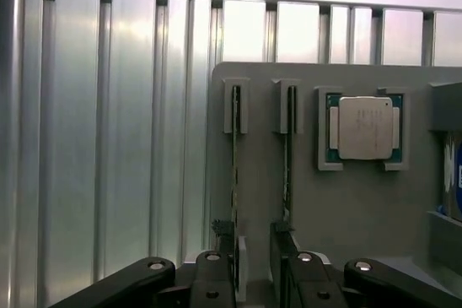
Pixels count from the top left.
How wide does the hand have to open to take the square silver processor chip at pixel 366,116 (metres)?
0.038 metres
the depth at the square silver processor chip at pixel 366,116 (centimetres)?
22.5 centimetres
